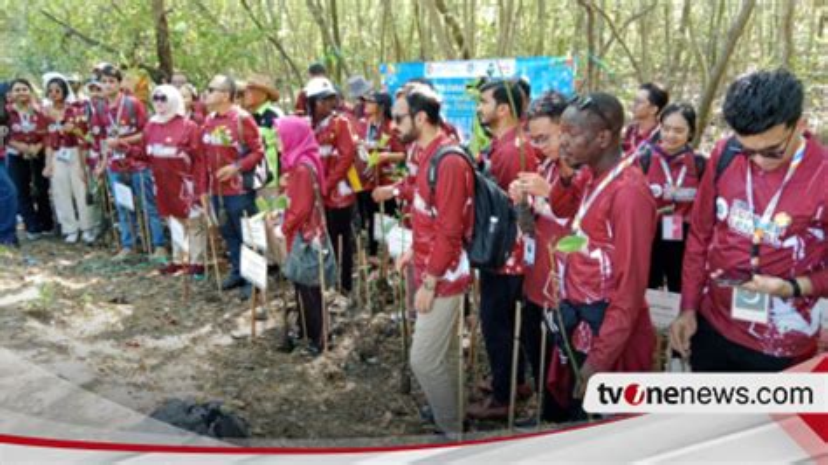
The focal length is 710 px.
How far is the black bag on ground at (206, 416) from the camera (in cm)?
259.4
